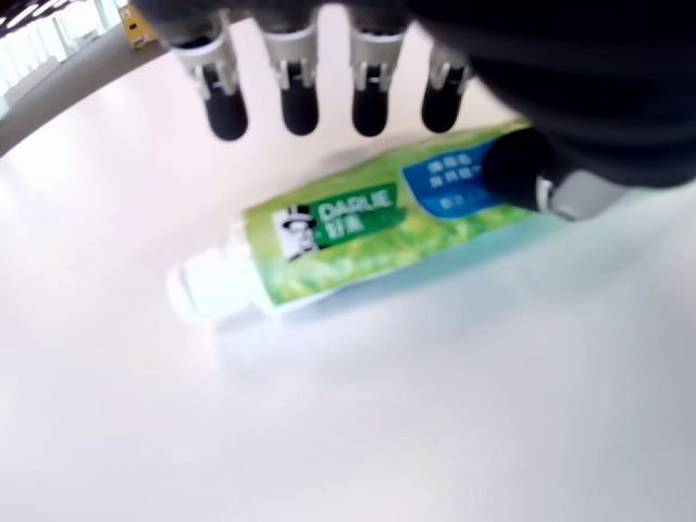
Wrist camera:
the toothpaste @ (370, 234) observed depth:
130 mm
lens-to-point (302, 255) distance:
129 mm
point (395, 259) observed depth:
132 mm
point (258, 263) to the toothpaste @ (370, 234) dist:
33 mm
viewer distance to point (477, 168):
133 mm
point (455, 162) depth estimate:
133 mm
